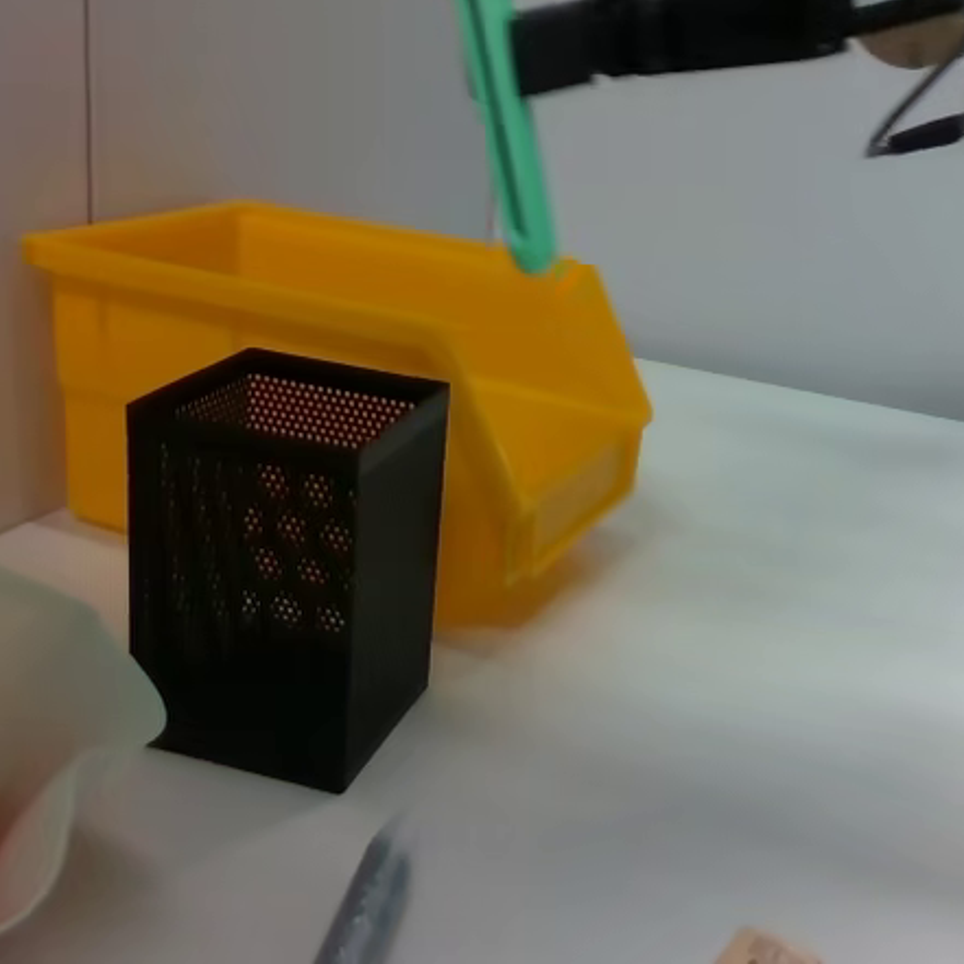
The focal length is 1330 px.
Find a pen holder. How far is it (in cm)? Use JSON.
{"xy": [285, 473], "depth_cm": 36.5}
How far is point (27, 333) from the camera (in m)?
0.535
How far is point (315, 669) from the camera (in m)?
0.383
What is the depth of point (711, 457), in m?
0.718
